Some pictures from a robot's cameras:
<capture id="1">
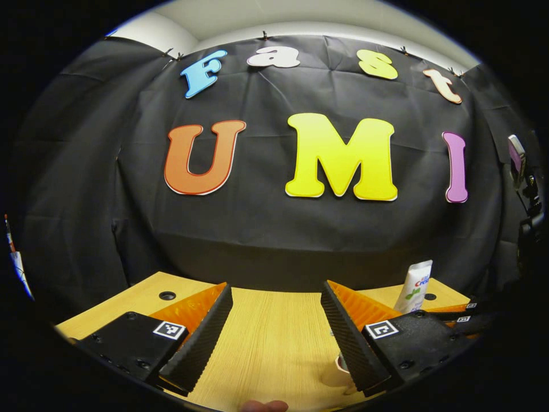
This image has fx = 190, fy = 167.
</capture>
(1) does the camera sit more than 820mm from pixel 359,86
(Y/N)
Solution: N.
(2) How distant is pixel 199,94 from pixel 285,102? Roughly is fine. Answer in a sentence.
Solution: I'd say 365mm.
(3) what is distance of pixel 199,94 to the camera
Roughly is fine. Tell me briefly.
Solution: 550mm, roughly.
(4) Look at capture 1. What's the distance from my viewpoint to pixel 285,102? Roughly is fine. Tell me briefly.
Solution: Somewhere near 497mm.
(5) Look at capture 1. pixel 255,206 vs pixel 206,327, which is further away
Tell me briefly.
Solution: Pixel 255,206, I'd say.
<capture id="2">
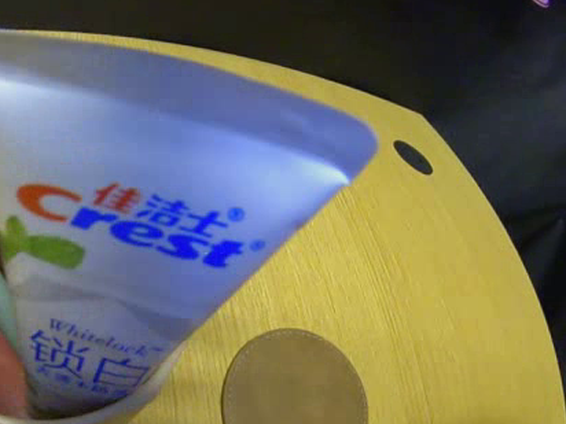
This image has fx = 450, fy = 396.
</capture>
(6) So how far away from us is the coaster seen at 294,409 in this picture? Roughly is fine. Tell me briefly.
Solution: About 243mm.
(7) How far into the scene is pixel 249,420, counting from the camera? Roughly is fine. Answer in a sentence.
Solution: I'd say 222mm.
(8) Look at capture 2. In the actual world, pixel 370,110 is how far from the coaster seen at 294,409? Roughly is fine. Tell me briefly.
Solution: 397mm
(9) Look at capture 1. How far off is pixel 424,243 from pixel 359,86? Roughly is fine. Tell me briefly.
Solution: Best guess: 656mm.
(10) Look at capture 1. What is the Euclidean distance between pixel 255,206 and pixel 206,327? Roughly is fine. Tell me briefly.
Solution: Roughly 411mm.
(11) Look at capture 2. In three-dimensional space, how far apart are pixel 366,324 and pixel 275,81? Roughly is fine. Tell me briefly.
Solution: About 272mm apart.
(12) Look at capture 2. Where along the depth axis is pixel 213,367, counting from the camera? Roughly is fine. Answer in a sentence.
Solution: That's 234mm.
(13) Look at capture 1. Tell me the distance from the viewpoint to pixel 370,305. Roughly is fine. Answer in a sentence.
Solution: Its depth is about 90mm.
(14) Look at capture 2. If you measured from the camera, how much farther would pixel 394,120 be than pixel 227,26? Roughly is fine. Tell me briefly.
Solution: Around 161mm deeper.
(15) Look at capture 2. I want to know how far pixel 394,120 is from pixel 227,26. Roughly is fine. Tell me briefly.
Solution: roughly 251mm
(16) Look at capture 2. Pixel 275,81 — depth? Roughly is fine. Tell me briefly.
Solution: Depth: 437mm.
